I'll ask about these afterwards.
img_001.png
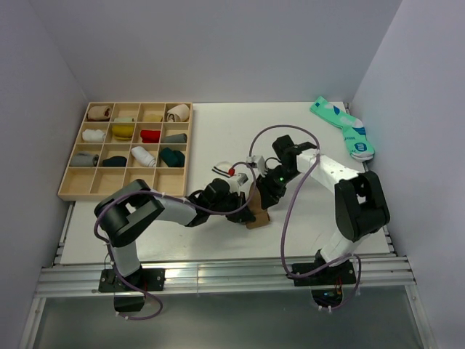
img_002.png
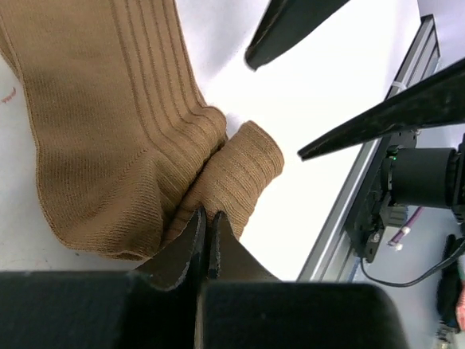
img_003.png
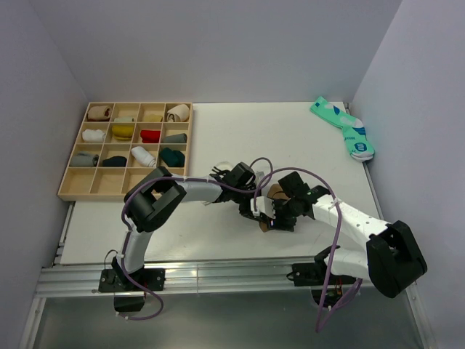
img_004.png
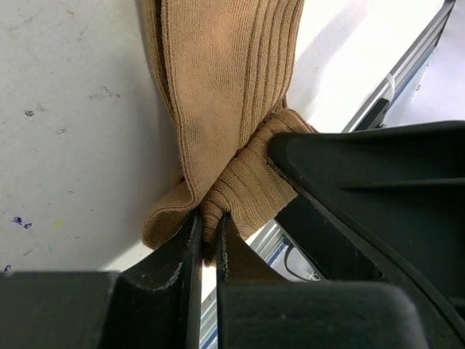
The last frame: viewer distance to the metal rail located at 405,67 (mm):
389
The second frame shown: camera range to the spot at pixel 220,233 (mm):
110
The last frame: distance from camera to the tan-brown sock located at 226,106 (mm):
120
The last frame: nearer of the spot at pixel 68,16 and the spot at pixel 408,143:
spot at pixel 68,16
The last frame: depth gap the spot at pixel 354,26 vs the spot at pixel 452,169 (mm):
89
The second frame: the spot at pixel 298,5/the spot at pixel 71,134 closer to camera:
spot at pixel 298,5
